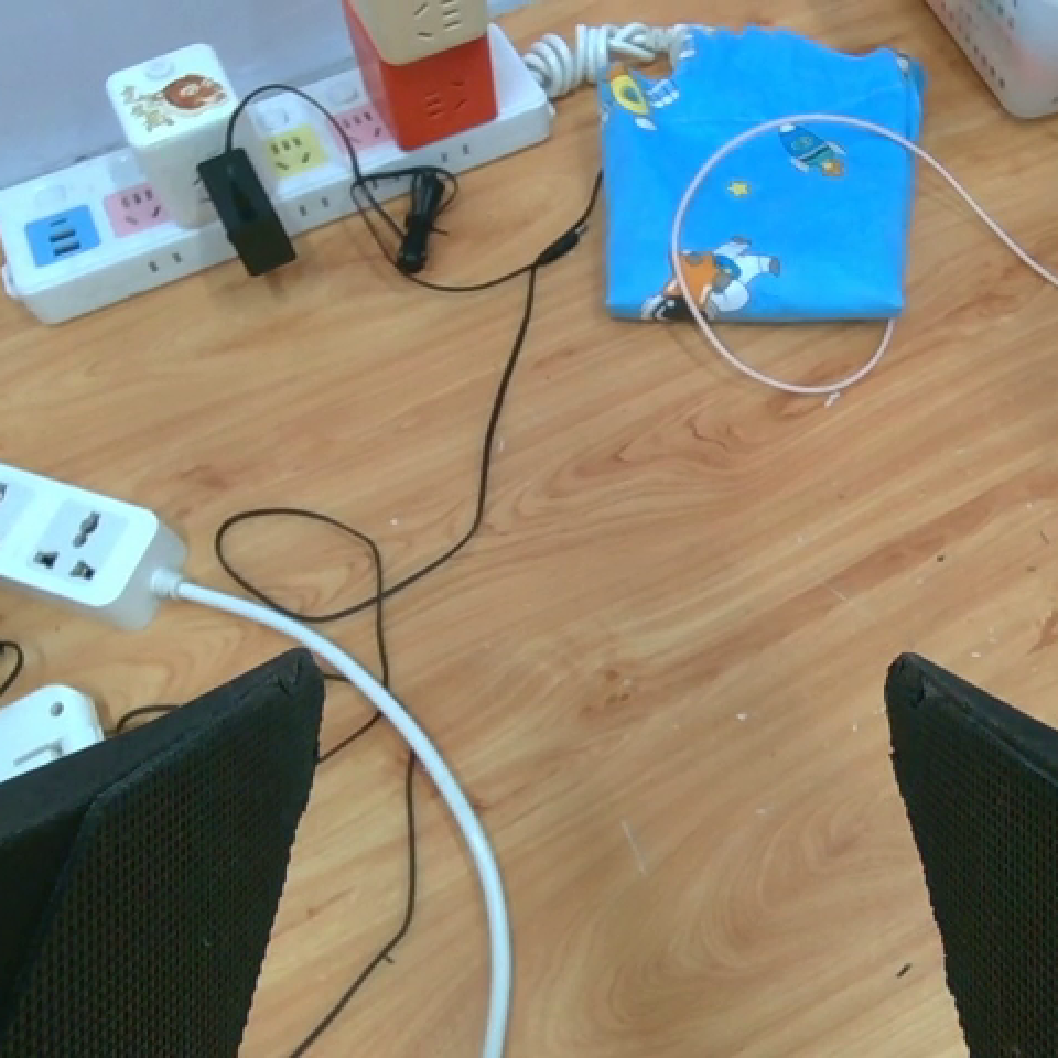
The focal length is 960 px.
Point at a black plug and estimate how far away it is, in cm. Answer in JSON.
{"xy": [236, 192], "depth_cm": 44.4}
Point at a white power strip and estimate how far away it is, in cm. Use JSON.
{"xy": [93, 243], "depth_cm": 49.2}
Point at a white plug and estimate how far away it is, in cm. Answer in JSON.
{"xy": [36, 728], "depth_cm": 39.1}
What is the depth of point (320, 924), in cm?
37.4
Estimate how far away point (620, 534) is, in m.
0.446
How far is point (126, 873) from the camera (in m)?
0.089
